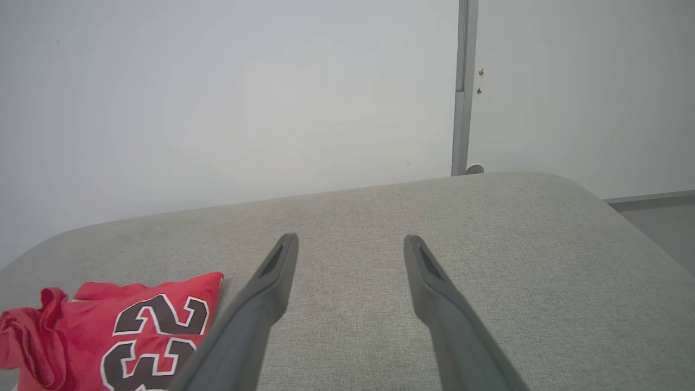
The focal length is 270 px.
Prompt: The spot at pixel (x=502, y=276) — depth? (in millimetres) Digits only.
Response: 270

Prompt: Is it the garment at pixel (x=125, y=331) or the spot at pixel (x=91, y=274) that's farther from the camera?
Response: spot at pixel (x=91, y=274)

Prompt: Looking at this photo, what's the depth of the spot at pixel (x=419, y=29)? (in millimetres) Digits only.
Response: 485

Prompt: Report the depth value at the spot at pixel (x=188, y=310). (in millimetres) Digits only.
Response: 252

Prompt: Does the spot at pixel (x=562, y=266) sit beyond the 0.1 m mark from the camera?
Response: yes

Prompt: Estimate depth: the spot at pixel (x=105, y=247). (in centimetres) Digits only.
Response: 43.6

